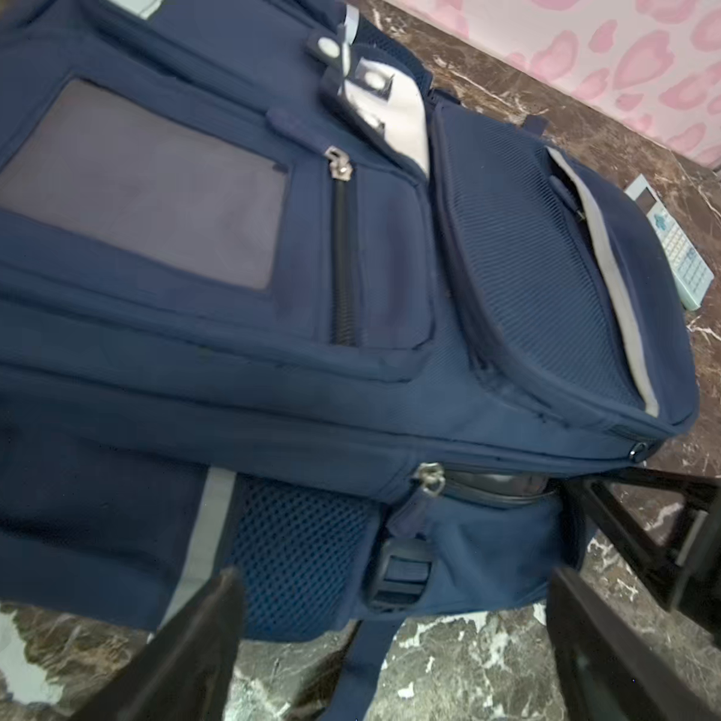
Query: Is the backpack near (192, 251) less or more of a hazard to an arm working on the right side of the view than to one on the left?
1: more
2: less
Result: 2
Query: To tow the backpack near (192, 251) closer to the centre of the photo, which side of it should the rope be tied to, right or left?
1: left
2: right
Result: 2
